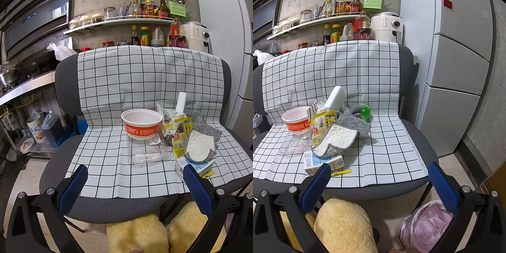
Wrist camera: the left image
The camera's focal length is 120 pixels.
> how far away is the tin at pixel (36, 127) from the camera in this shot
roughly 93.1 centimetres
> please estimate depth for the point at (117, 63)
roughly 42.4 centimetres
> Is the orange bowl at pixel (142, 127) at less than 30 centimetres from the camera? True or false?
false
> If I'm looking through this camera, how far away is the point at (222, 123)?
roughly 63.1 centimetres
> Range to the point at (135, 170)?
roughly 32.7 centimetres
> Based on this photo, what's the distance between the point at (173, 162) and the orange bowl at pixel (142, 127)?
roughly 14.4 centimetres
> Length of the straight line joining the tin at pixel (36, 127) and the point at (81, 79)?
roughly 87.2 centimetres
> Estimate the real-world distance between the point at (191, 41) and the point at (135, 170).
roughly 83.5 centimetres
